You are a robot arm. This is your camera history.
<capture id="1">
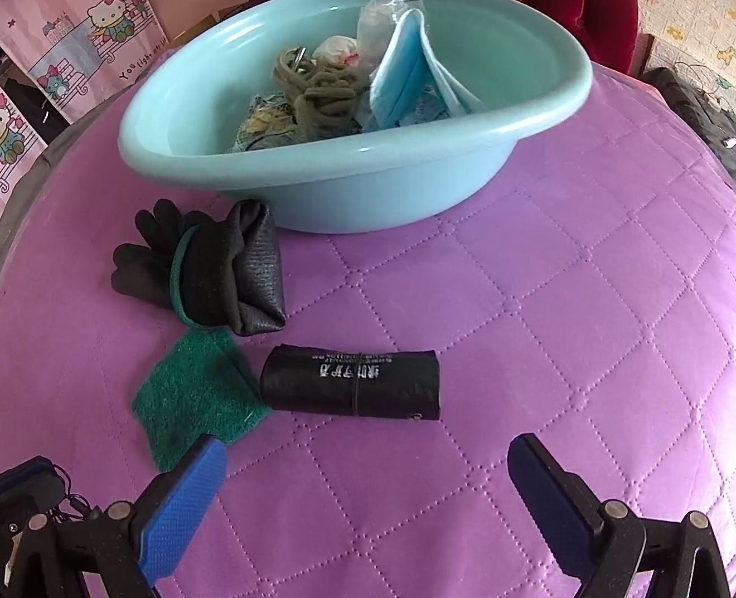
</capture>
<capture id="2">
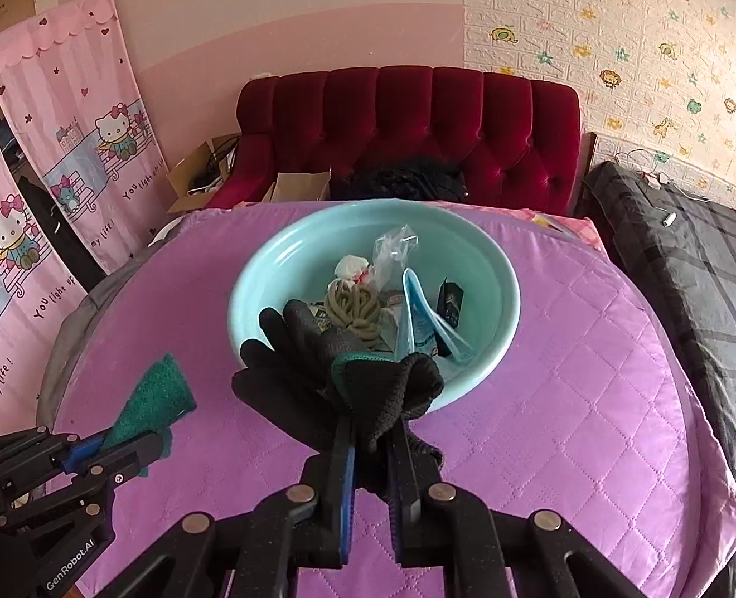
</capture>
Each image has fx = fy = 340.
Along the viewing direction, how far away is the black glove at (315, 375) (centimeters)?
15.8cm
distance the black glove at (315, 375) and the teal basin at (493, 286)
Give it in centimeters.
22.0cm
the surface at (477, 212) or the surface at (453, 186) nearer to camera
the surface at (477, 212)
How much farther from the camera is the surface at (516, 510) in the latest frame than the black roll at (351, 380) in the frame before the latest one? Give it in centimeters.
10.0cm
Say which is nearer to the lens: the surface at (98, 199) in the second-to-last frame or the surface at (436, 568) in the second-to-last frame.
the surface at (436, 568) in the second-to-last frame
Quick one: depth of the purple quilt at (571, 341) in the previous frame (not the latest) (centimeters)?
15.0cm
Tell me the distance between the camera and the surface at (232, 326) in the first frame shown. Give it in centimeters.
14.7cm
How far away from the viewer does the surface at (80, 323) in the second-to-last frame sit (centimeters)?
20.1cm
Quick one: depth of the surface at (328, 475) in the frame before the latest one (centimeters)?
14.2cm
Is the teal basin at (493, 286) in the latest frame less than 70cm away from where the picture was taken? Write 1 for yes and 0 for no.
1
